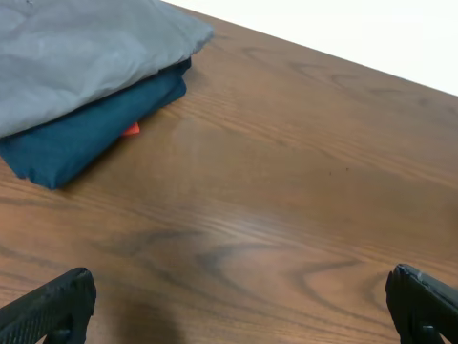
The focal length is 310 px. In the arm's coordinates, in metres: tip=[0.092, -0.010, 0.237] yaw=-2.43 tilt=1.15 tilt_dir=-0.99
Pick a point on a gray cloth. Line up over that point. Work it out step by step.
Gray cloth: at (34, 56)
Spot straight below the gripper: below the image
Error right in the image ≈ -0.178 m
Error up in the image ≈ 0.247 m
Image right, in the arm's axes = (cos(yaw), sin(yaw)) = (cos(-2.43), sin(-2.43)) = (-0.757, -0.653)
Image up, in the arm's axes = (-sin(yaw), cos(yaw)) = (0.653, -0.757)
Move = error right × image right + error up × image up = -0.178 × (-0.757, -0.653) + 0.247 × (0.653, -0.757) = (0.296, -0.071) m
Goal = tip + move = (0.092, -0.010) + (0.296, -0.071) = (0.388, -0.081) m
Distance to move = √(0.296² + (-0.071)²) = 0.304 m
Lined up before moving (within 0.02 m)? 0.304 ≥ 0.02, so no
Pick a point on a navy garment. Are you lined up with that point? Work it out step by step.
Navy garment: at (50, 152)
Spot straight below the gripper: below the image
Error right in the image ≈ -0.143 m
Error up in the image ≈ 0.170 m
Image right, in the arm's axes = (cos(yaw), sin(yaw)) = (cos(-2.43), sin(-2.43)) = (-0.757, -0.653)
Image up, in the arm's axes = (-sin(yaw), cos(yaw)) = (0.653, -0.757)
Move = error right × image right + error up × image up = -0.143 × (-0.757, -0.653) + 0.170 × (0.653, -0.757) = (0.219, -0.035) m
Goal = tip + move = (0.092, -0.010) + (0.219, -0.035) = (0.311, -0.045) m
Distance to move = √(0.219² + (-0.035)²) = 0.222 m
Lined up (within 0.02 m)? 0.222 ≥ 0.02, so no
